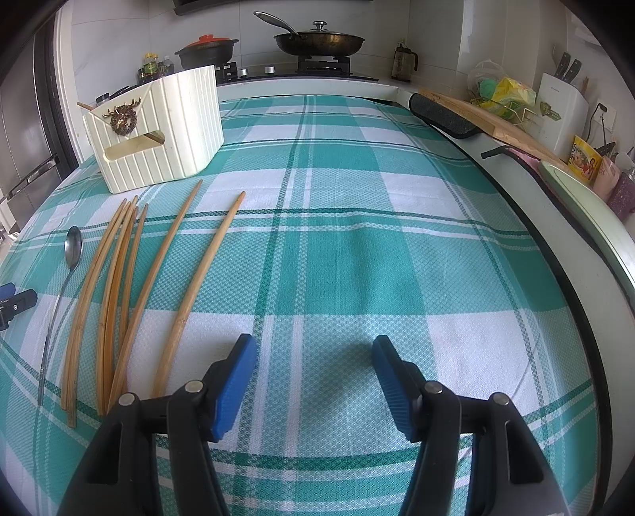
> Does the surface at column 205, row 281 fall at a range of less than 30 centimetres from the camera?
Yep.
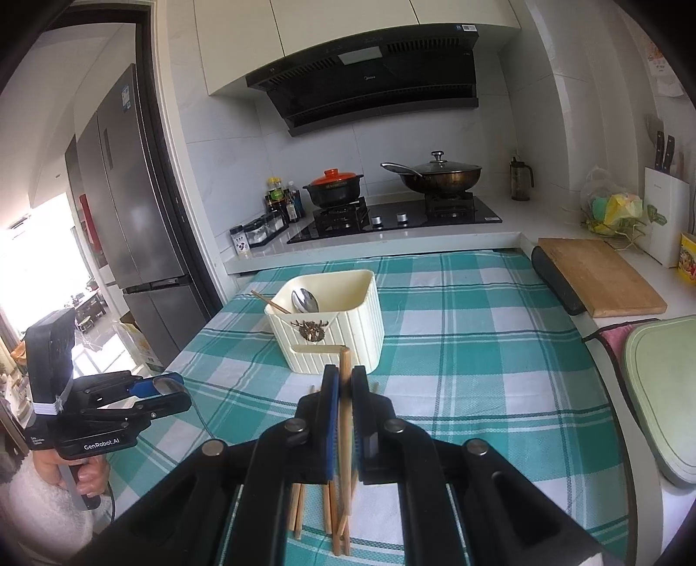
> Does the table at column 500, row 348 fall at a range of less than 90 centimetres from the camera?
Yep.
